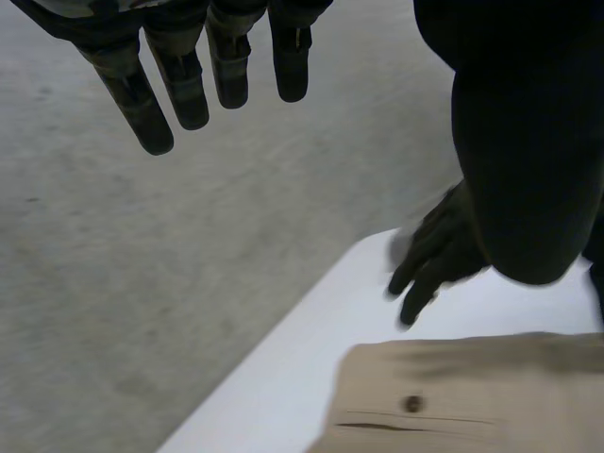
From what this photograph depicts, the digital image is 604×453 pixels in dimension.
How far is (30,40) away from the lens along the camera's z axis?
600 mm

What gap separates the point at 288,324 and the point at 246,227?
21.6 centimetres

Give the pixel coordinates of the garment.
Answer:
(473, 396)

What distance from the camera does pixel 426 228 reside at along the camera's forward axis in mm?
292

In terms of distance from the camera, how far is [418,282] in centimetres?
26.2

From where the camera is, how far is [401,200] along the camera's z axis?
1165mm

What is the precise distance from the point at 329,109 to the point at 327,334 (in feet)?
2.20

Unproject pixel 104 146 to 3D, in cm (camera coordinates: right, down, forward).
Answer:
(-34.2, -14.3, 63.4)

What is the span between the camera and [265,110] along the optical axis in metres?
0.89

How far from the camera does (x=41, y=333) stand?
52.2cm

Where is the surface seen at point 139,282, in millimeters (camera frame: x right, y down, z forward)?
(-276, 89, 621)

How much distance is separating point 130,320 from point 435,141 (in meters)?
1.21

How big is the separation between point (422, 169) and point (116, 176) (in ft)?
3.25

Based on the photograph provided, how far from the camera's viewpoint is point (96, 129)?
2.077 ft

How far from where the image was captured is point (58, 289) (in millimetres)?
548

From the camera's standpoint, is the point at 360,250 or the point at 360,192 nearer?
the point at 360,250

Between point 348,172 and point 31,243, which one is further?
point 348,172

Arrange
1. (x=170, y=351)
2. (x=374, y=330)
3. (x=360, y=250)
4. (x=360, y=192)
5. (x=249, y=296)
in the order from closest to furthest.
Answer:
1. (x=374, y=330)
2. (x=170, y=351)
3. (x=249, y=296)
4. (x=360, y=250)
5. (x=360, y=192)
